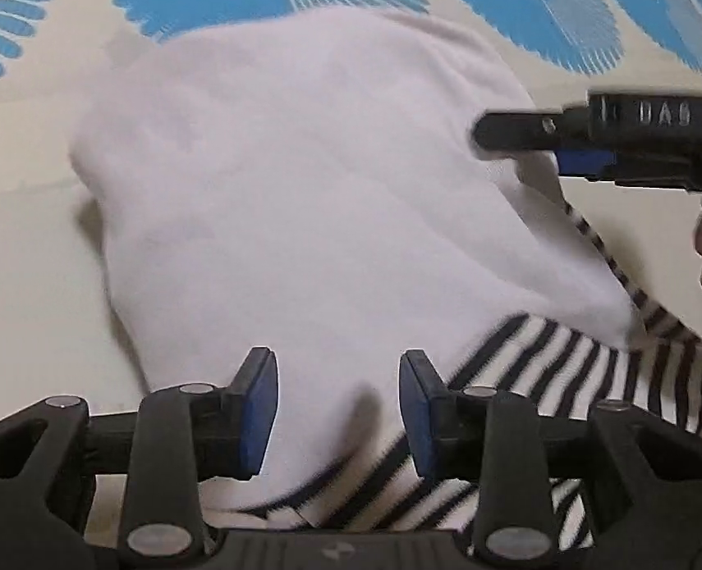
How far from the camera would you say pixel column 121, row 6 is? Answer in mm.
I'd estimate 326 mm.

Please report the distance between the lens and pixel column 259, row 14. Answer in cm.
37.1 cm.

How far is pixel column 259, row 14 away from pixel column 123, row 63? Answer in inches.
Approximately 4.2 in.

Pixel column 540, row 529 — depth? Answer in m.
Pixel column 540, row 529 sits about 0.066 m away.

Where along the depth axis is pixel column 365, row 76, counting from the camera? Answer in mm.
Maybe 269 mm.

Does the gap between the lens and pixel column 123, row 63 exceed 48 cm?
no

